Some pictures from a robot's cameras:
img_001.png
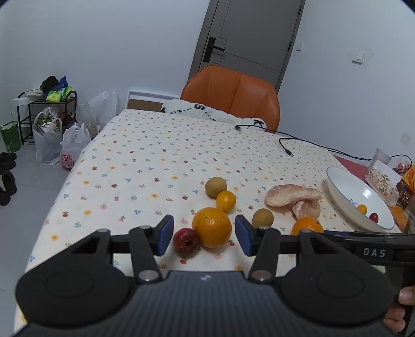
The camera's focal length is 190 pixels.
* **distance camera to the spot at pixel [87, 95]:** 55.6 inches
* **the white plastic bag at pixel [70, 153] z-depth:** 44.6 inches
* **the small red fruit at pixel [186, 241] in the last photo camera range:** 6.4 inches
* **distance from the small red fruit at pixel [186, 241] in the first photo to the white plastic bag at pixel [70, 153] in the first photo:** 54.3 inches
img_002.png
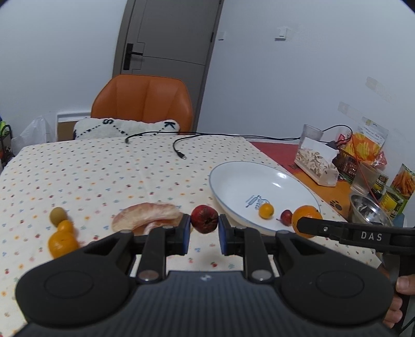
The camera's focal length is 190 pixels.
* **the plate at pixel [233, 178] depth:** 14.8 inches
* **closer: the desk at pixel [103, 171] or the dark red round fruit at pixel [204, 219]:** the dark red round fruit
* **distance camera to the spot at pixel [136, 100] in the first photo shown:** 58.0 inches
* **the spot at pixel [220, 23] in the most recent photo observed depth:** 57.0 inches
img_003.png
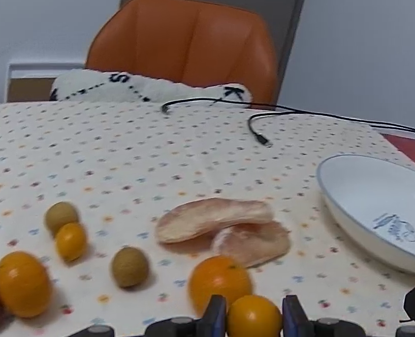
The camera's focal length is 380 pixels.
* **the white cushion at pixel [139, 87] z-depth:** 34.1 inches
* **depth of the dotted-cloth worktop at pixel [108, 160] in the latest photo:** 15.7 inches
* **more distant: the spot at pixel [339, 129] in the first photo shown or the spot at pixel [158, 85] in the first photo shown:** the spot at pixel [158, 85] in the first photo shown
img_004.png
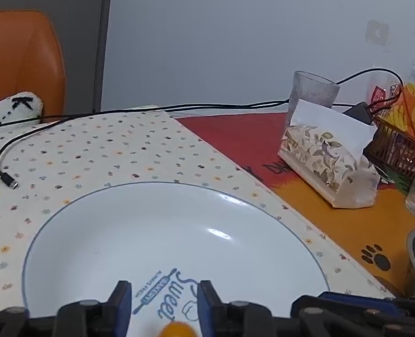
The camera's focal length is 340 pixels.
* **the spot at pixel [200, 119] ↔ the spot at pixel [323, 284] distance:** 16.0 inches
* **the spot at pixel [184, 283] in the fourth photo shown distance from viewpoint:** 9.5 inches
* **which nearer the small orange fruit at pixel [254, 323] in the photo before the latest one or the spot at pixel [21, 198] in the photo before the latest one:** the small orange fruit at pixel [254, 323] in the photo before the latest one
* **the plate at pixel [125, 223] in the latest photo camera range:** 10.5 inches
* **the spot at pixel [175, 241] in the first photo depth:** 6.4 inches
